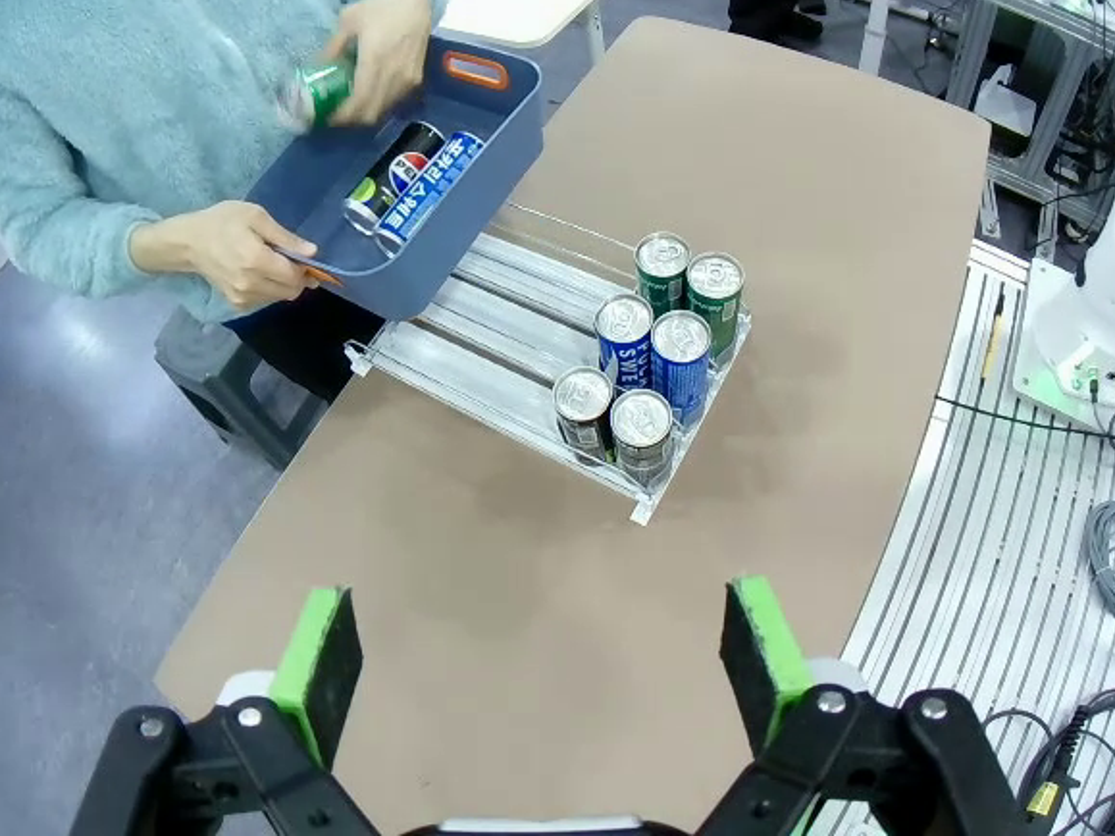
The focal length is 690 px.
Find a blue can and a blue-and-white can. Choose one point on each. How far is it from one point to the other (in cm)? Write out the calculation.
Blue can: pixel (622, 320), depth: about 59.6 cm
Blue-and-white can: pixel (409, 214), depth: about 61.6 cm
Gap in the image plane: about 21.6 cm
Depth gap = 61.6 - 59.6 = 2.0 cm
Total distance = sqrt(gap in the image plane^2 + depth gap^2) = sqrt(21.6^2 + 2.0^2) = 21.7 cm
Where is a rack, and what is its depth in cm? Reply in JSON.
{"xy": [507, 324], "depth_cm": 77.7}
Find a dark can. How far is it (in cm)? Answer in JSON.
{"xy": [420, 141], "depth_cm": 64.7}
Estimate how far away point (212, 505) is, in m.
1.722
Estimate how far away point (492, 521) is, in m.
0.675
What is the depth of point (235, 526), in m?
1.686
